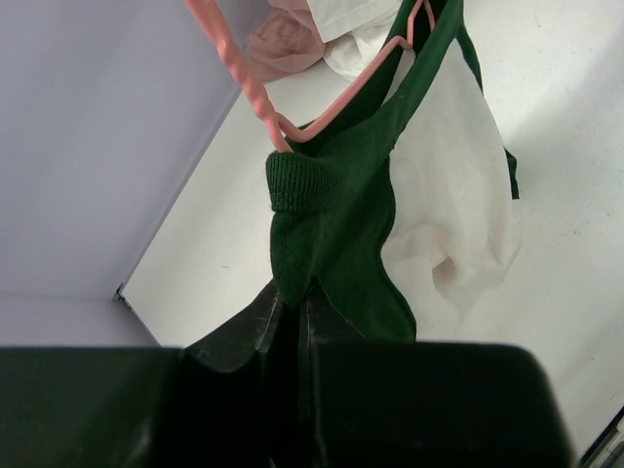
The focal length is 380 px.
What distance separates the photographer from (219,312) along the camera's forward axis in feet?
2.075

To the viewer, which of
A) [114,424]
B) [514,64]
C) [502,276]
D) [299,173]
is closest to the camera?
[114,424]

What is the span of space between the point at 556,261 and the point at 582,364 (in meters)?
0.108

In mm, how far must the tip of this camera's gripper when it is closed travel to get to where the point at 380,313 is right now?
55

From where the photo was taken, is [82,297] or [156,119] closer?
[156,119]

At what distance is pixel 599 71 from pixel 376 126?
43.4 cm

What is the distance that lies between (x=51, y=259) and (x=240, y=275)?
0.337 metres

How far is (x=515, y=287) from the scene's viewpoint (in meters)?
0.431

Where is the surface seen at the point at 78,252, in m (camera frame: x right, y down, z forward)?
(-0.416, 0.022, 0.684)

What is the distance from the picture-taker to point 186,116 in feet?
2.267

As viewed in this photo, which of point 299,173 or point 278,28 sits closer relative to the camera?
point 299,173

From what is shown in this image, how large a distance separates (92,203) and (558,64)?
718mm

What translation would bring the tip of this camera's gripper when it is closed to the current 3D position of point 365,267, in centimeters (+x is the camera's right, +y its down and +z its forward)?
(3.1, -0.5, 2.2)

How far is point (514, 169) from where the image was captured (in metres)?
0.449

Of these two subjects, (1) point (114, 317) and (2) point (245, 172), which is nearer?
(2) point (245, 172)

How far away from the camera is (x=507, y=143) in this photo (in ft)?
1.521

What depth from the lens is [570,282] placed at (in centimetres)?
40.6

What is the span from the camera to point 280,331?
99 mm

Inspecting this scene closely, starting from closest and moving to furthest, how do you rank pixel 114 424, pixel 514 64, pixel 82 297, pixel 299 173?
pixel 114 424 < pixel 299 173 < pixel 514 64 < pixel 82 297

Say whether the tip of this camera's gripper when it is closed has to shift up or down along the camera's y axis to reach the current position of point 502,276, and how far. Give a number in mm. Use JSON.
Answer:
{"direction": "down", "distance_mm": 25}

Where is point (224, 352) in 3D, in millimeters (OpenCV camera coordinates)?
(-16, 22, 75)

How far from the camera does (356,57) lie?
0.555 metres

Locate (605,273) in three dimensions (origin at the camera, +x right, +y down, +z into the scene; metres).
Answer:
(0.311, 0.035, 0.393)

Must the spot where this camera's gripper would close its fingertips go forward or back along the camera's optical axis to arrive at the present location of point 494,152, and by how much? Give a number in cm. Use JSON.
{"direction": "forward", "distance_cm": 14.5}

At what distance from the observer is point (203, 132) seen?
729 mm

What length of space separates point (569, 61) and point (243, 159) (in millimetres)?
486

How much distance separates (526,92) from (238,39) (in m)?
0.484
